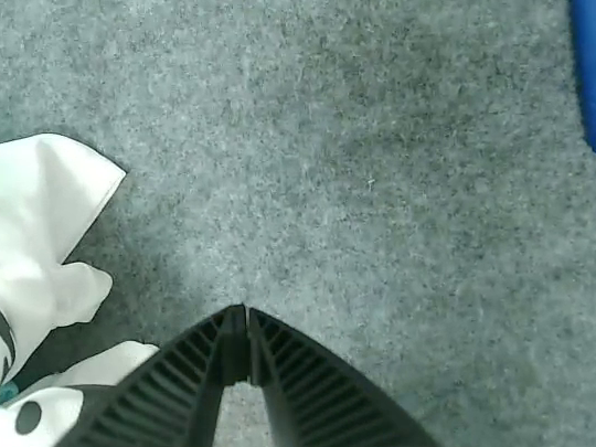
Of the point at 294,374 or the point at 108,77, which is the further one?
the point at 108,77

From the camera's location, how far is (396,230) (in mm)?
244

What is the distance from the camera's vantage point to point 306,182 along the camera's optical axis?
9.62 inches

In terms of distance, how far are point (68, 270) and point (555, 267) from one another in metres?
0.229

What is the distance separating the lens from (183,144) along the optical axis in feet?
0.803

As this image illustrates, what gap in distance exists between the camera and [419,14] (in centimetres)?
23.7

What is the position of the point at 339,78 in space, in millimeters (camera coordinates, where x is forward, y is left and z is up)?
(241, -20, 69)

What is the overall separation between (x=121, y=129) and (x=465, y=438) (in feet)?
0.747

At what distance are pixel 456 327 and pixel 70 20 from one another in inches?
9.48

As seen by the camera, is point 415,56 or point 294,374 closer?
point 294,374

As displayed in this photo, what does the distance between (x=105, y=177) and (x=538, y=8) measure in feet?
0.715

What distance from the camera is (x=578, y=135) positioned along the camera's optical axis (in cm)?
23.9

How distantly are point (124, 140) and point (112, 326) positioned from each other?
9.4 centimetres

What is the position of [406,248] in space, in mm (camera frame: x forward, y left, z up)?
(245, -53, -12)

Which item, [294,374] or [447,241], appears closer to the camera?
[294,374]

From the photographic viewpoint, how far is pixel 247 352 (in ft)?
0.393

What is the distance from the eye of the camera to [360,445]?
0.271 feet

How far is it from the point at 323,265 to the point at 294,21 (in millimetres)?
118

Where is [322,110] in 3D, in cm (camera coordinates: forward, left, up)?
(24.2, -1.2, 5.4)

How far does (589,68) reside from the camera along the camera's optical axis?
23.4 centimetres

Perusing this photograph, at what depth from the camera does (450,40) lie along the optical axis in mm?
238
